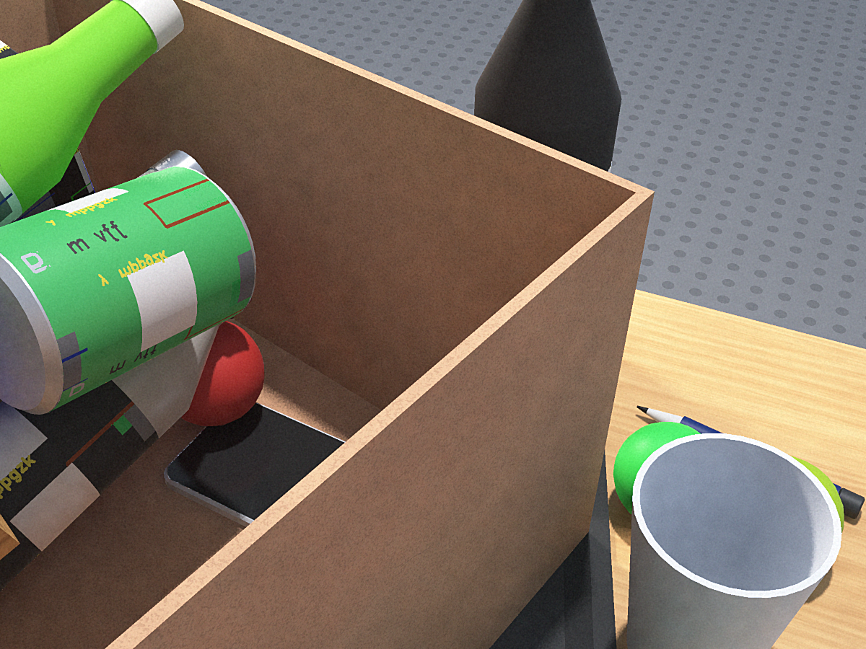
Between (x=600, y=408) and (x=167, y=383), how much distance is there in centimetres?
20.8

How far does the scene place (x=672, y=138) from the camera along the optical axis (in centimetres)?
214.1

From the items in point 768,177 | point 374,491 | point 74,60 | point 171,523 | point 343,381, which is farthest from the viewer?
point 768,177

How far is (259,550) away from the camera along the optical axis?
283mm

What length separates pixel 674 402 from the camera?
0.630 metres

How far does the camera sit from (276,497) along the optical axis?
55.3 cm

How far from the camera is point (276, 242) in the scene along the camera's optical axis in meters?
0.590

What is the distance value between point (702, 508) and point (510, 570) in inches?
3.81

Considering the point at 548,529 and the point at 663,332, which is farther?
the point at 663,332

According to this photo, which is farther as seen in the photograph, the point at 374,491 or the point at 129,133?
the point at 129,133

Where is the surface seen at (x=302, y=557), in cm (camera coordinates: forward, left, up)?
(30.5, 3.9, -6.9)

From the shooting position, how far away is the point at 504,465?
16.00 inches

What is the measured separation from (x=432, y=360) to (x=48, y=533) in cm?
20.8

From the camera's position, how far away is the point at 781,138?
7.047 ft

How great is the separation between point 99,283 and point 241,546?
160 millimetres

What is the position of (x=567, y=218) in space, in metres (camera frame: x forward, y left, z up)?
(0.437, -0.057, 0.045)

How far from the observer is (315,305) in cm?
60.0

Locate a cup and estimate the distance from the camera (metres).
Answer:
(725, 539), 0.496 metres
